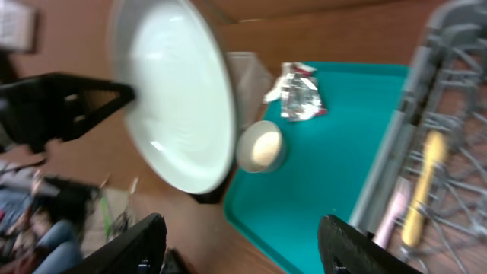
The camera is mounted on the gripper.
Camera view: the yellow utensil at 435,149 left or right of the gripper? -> Right.
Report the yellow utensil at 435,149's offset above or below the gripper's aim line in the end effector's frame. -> 3.2 inches down.
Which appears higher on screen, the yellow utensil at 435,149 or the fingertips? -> The yellow utensil at 435,149.
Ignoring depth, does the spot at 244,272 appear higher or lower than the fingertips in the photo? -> Lower.
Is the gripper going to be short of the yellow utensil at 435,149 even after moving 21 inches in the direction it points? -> No.
